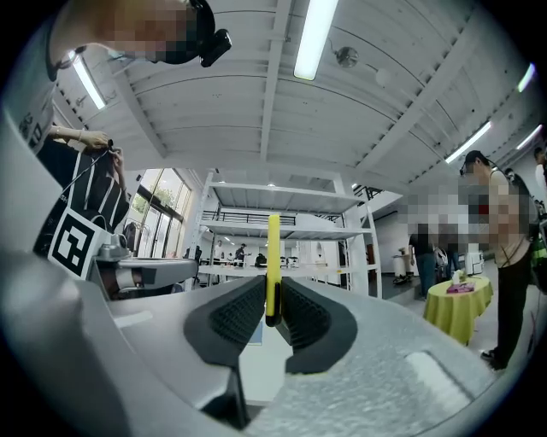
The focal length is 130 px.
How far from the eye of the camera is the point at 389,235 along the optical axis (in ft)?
11.86

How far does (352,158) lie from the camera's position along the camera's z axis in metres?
2.06

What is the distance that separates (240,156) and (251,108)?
80.6cm

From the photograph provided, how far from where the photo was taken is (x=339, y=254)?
3.52 m

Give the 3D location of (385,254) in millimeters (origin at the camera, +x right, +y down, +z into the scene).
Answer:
(3969, 1451, 3637)

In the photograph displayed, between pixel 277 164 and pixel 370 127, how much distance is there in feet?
5.12

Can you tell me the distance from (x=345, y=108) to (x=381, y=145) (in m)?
0.92

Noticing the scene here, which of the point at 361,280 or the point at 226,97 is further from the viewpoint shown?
the point at 361,280

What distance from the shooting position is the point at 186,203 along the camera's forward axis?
619.4cm

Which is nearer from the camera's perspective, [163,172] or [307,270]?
[307,270]

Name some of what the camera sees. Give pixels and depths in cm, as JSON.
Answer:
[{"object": "thin yellow stick", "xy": [272, 265], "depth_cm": 11.0}]

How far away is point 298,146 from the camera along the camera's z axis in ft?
6.33

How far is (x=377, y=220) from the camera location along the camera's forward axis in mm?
4161

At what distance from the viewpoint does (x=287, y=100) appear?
1250mm

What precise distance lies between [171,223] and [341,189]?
6.60 meters

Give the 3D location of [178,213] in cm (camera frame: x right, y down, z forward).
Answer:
(-463.4, -0.8, 544.8)

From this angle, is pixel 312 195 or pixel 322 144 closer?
pixel 312 195

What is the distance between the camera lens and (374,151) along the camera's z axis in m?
1.75
